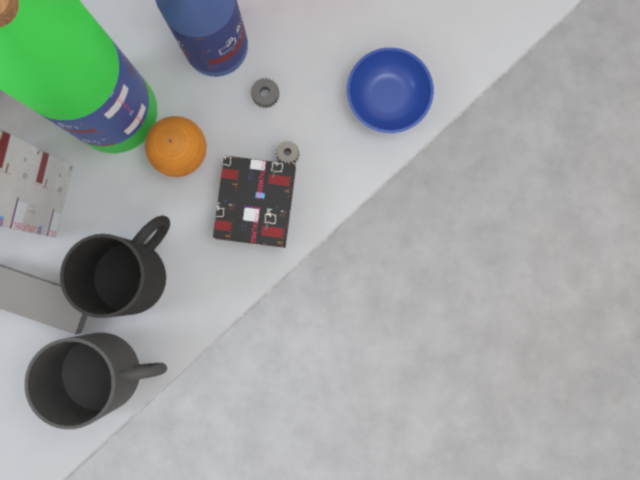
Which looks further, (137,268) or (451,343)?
(451,343)

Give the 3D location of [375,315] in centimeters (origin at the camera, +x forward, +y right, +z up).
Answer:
(152.3, 10.7, -14.5)

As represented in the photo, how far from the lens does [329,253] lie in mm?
1531

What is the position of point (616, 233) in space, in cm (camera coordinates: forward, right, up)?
(153.4, 57.5, 1.3)

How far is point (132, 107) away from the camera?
0.712 m

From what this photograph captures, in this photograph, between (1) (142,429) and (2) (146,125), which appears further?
(1) (142,429)

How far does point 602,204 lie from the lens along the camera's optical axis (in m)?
1.538

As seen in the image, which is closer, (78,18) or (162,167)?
(78,18)

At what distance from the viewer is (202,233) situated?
79.5cm

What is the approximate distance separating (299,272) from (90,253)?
80.3 centimetres

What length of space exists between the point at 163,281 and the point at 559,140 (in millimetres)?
1016

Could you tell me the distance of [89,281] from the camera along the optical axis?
2.527 ft

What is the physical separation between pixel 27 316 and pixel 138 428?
795 millimetres

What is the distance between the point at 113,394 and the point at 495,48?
0.502m

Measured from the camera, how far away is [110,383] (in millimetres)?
781

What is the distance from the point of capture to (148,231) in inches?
27.91

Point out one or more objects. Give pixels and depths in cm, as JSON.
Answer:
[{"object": "gear", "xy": [265, 86], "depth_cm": 79.2}]

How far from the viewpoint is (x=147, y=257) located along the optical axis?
0.725 metres
